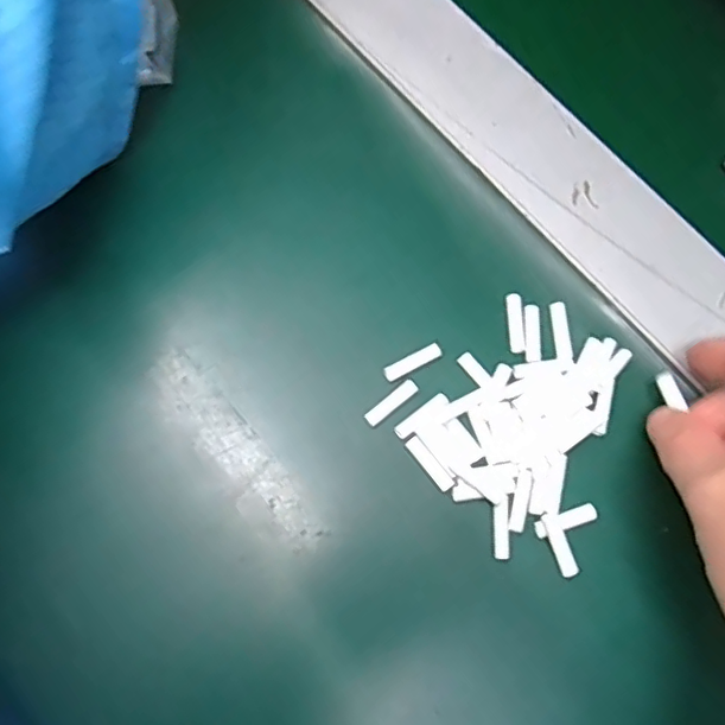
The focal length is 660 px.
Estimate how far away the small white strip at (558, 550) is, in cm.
23.6
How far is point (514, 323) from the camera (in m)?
0.255
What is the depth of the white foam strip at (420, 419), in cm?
24.9
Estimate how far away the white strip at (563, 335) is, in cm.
25.5
